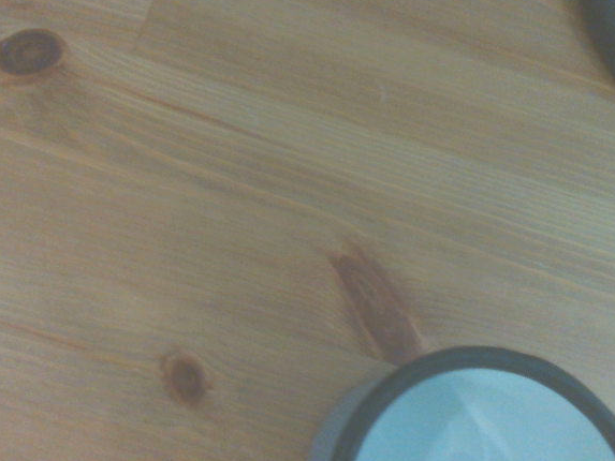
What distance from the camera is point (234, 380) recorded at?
24.2 centimetres

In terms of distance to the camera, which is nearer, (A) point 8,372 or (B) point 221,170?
(A) point 8,372

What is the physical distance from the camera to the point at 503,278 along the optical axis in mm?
266

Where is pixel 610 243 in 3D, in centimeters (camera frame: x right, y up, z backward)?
(12.7, -0.6, -27.5)

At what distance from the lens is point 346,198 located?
266mm

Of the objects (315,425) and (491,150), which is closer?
(315,425)

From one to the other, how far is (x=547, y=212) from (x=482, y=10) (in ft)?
0.319

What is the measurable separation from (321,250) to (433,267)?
46mm

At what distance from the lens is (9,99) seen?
0.260 metres

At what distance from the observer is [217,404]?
23.9 cm

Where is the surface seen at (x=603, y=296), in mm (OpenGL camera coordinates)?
(121, -27, -269)

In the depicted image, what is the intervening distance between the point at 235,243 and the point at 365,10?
0.121 metres

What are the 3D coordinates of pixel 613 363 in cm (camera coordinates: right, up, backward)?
(12.2, -5.4, -26.3)

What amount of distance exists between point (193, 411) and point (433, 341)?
3.75 inches

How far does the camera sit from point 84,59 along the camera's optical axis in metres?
0.268

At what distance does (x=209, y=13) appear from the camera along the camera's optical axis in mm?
280

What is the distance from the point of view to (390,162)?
0.272 metres

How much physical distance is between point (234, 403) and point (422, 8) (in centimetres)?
18.9

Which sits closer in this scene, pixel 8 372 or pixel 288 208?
pixel 8 372

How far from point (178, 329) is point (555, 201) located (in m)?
0.165

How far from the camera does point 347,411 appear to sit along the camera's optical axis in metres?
0.240
